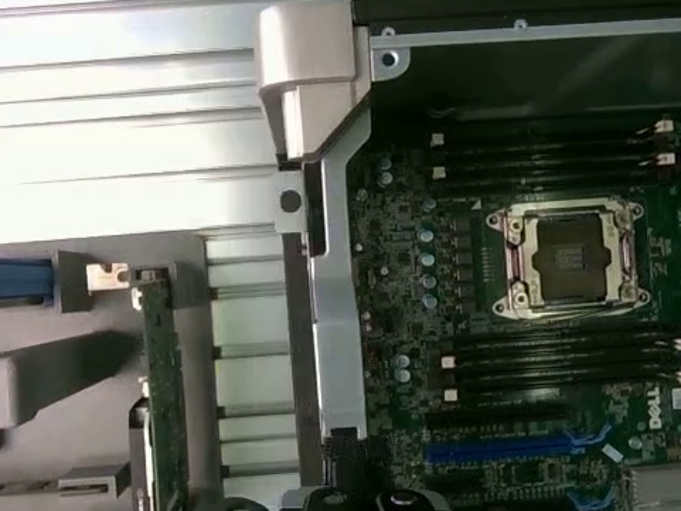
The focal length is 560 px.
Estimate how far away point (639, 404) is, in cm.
35.6
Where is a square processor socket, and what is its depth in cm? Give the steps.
Pixel: (568, 248)
Endpoints: (507, 263), (634, 255)
Size in pixels = √((634 - 507)² + (263 - 255)²) = 127 px
Actual size ≈ 8.3 cm
Depth = focal length · actual size / size in pixels = 560 · 8.3 / 127 = 36.6 cm
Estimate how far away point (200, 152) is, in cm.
37.2
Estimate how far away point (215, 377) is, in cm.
37.1
